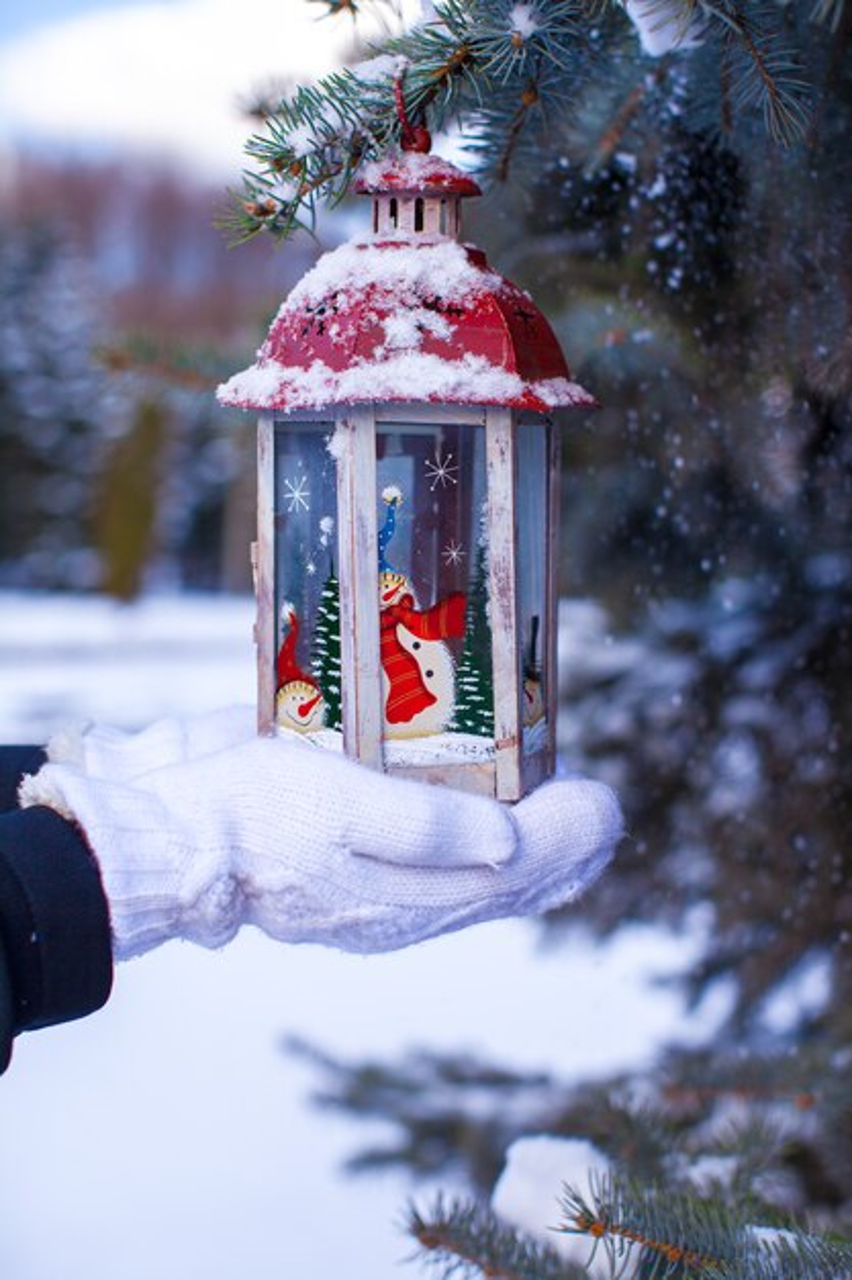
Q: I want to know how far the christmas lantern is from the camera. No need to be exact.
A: 0.91 meters.
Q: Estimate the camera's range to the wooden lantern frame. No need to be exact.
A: 0.90 meters.
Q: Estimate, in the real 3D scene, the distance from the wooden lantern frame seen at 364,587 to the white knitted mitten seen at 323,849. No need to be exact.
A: 0.11 meters.
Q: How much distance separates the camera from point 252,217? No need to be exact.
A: 0.89 meters.
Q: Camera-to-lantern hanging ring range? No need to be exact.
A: 0.89 meters.
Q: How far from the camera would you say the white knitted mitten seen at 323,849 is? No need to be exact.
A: 0.86 meters.
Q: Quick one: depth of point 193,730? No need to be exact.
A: 0.99 meters.
